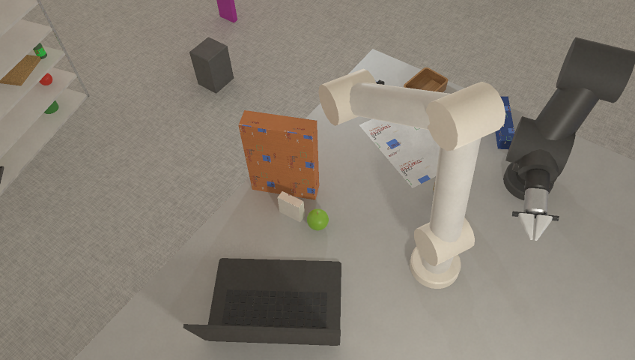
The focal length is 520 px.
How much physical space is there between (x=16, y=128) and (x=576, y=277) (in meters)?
2.447

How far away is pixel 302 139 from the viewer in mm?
1325

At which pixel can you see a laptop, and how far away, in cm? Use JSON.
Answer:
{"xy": [275, 302], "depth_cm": 133.6}

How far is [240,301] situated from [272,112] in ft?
5.040

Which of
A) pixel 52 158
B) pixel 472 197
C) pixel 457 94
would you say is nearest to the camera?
pixel 457 94

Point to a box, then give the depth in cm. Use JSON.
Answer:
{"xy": [281, 153], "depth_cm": 139.0}

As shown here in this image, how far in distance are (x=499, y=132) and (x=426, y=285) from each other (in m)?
0.577

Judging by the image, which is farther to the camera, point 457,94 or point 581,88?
point 581,88

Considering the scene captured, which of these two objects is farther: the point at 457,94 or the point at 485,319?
the point at 485,319

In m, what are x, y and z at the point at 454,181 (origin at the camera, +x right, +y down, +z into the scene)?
(0.282, 0.004, 1.069)

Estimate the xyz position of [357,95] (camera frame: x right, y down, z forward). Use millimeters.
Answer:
(87, -184, 1129)

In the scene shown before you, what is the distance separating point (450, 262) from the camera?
4.320ft

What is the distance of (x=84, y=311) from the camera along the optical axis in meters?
2.090

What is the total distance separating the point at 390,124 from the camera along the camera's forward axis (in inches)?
67.27

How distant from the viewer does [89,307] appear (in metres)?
2.099

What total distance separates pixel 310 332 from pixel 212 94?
196.6 centimetres

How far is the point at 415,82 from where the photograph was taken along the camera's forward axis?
1.812 m

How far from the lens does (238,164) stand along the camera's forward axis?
251.8cm

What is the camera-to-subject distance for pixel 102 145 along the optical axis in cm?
261.0
